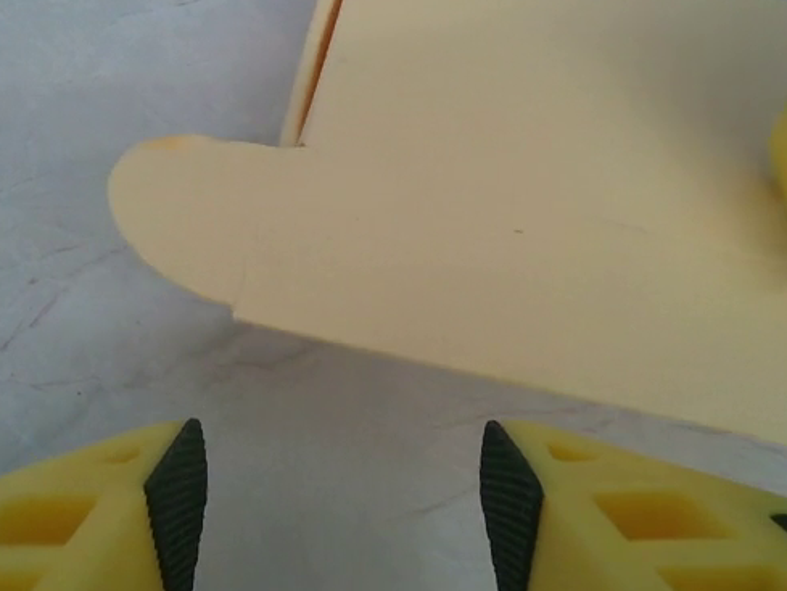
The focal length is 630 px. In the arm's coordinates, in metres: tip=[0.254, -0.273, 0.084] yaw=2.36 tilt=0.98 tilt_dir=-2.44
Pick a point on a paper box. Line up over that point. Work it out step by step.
Paper box: pixel (539, 182)
Going straight down, the gripper lands at: (306, 501)
Offset right in the image ≈ 0.048 m
Offset up in the image ≈ 0.061 m
Image right, in the arm's axes = (cos(yaw), sin(yaw)) = (cos(2.36), sin(2.36)) = (-0.710, 0.704)
Image up, in the arm's axes = (-sin(yaw), cos(yaw)) = (-0.704, -0.710)
Move = offset right · image right + offset up · image up = 0.048 · (-0.710, 0.704) + 0.061 · (-0.704, -0.710) = (-0.077, -0.010) m
Target = tip + move = (0.254, -0.273) + (-0.077, -0.010) = (0.177, -0.283) m
Length of the move = √((-0.077)² + (-0.010)²) = 0.078 m
Already lined up (within 0.02 m)? 0.078 ≥ 0.02, so no
